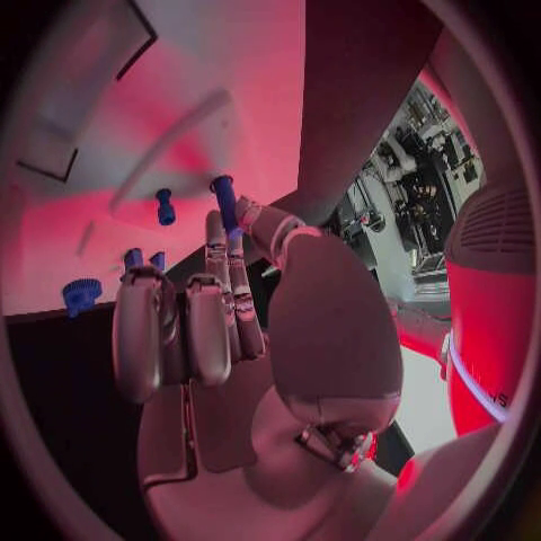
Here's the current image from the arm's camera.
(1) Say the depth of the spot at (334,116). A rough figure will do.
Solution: Approx. 0.11 meters
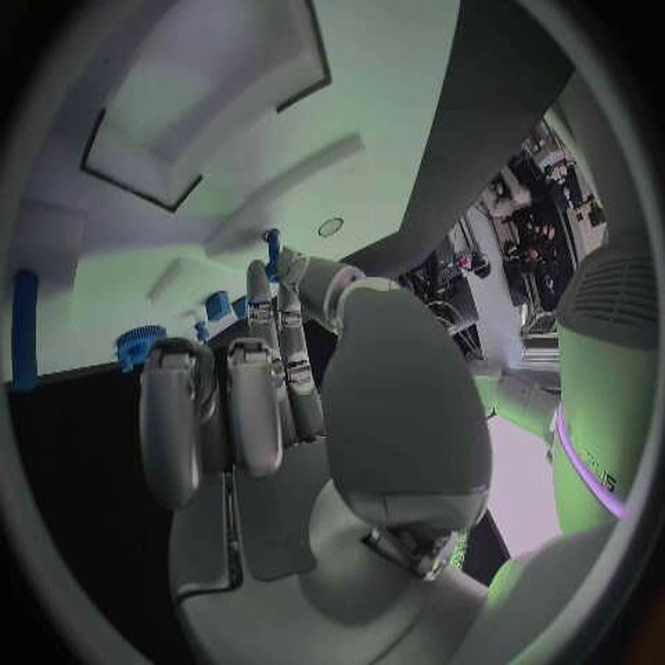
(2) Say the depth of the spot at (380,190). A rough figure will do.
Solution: Approx. 0.13 meters
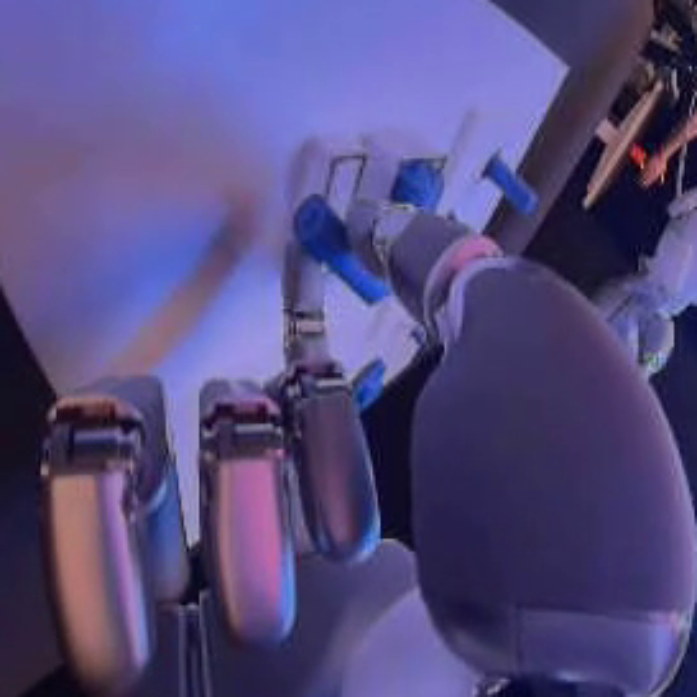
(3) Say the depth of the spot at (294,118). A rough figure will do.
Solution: Approx. 0.11 meters
